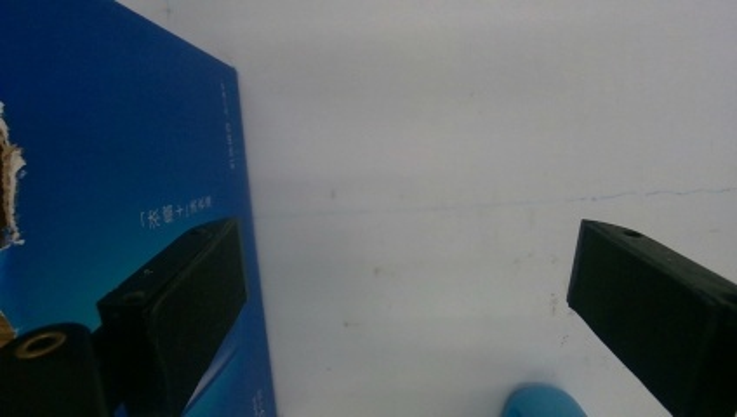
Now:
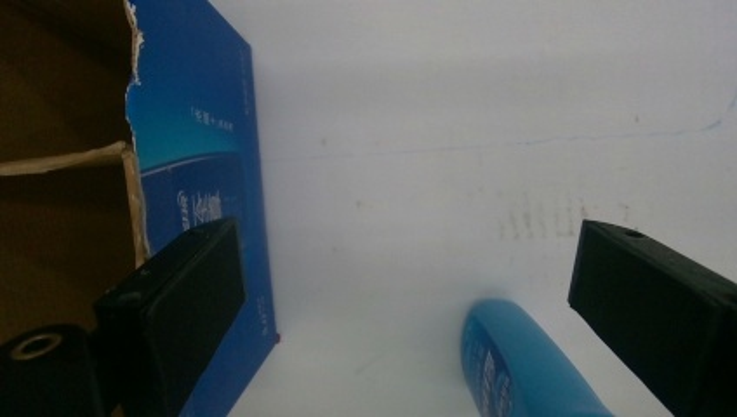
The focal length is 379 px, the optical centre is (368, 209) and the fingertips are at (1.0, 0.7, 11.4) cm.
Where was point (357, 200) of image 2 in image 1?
[374, 266]
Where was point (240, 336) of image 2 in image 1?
out of view
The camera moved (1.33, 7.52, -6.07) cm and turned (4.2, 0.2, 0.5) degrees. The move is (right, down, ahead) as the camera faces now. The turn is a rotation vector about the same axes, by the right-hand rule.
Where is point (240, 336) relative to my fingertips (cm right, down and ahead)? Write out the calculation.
Same point in image 1: out of view, so can't triangulate
Depth ≈ 22.8 cm
Right of the camera = (x − centre x) × depth / focal length = (240 − 368) × 22.8 / 379 = -7.7 cm
Down from the camera = (y − centre y) × depth / focal length = (336 − 209) × 22.8 / 379 = 7.6 cm
Offset = (right, down, depth) − fingertips = (-7.7, 7.6, 22.8) − (1.0, 0.7, 11.4) = (-8.7, 6.9, 11.4) cm
Would the fingertips close on that exact spot? no
